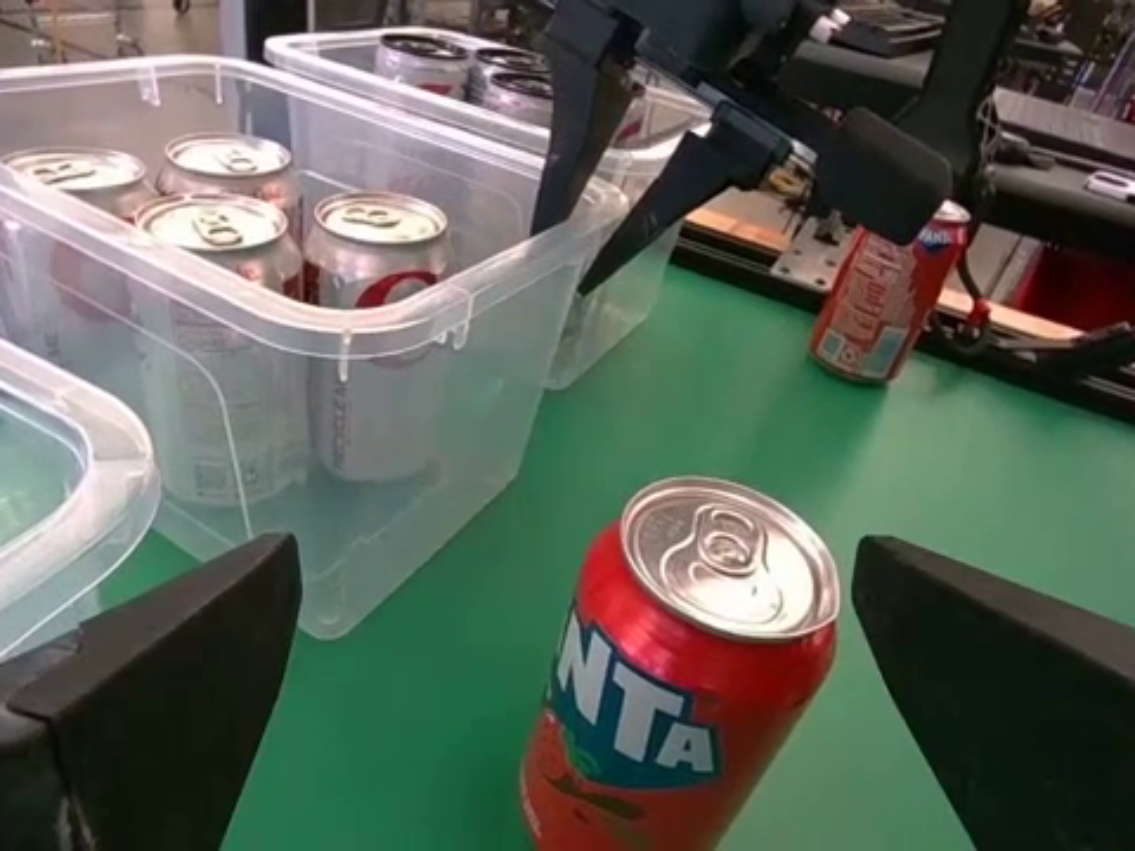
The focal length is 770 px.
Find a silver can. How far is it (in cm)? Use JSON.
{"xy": [230, 164], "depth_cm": 32.9}
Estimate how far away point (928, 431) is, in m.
0.490
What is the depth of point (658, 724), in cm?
17.5
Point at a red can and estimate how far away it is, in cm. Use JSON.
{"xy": [698, 646], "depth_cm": 16.6}
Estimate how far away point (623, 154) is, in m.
0.368
